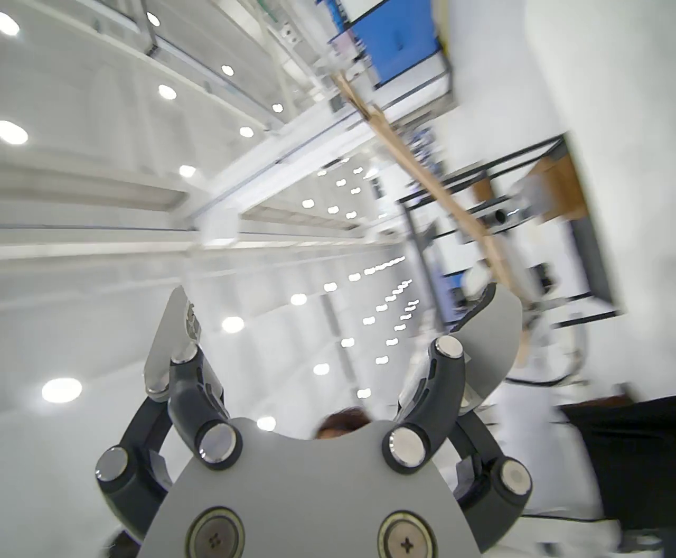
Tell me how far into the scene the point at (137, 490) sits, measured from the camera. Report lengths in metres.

The camera is 0.06 m from the point at (137, 490).

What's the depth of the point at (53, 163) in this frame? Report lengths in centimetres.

Looks like 225 cm.

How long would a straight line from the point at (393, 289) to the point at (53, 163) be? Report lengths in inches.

I get 237 in.

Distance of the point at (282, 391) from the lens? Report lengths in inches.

Somewhere near 157 in.

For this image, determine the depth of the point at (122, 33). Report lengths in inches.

About 110 in from the camera.

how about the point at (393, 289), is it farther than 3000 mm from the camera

Yes.

